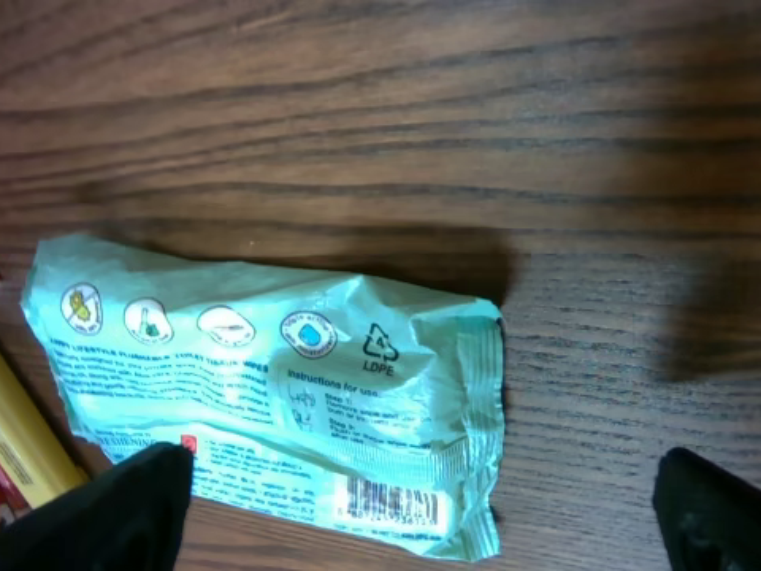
Which direction and how far sideways to align the fingertips with the teal packet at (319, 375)? I need it in cm. 2.4cm left.
